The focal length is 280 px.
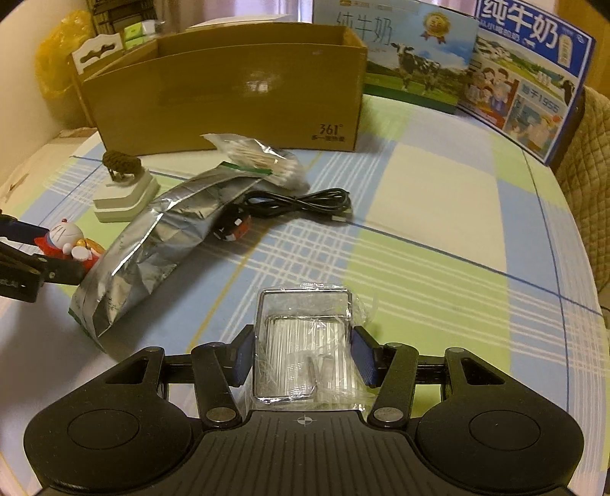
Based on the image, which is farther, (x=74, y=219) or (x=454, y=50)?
(x=454, y=50)

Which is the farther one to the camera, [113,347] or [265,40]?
[265,40]

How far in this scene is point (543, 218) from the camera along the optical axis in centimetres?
26.6

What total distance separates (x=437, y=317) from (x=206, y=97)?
0.994ft

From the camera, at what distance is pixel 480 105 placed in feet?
1.305

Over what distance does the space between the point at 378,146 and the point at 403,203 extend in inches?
4.22

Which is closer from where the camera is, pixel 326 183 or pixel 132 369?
pixel 132 369

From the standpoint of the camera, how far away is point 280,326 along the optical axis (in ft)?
0.460

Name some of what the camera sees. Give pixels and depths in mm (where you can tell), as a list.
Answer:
- table (439, 237): 241 mm
- clear box (301, 343)

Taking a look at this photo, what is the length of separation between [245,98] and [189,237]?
0.168 meters

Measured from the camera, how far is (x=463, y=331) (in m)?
0.187

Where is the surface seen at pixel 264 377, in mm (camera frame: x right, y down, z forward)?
(-19, 53, 126)

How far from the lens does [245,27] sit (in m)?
0.331

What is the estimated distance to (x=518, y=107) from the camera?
336 mm

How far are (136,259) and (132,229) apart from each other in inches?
0.83

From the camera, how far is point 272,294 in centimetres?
15.0

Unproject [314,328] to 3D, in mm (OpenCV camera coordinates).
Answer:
(5, 32, 139)

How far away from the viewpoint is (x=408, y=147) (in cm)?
33.0
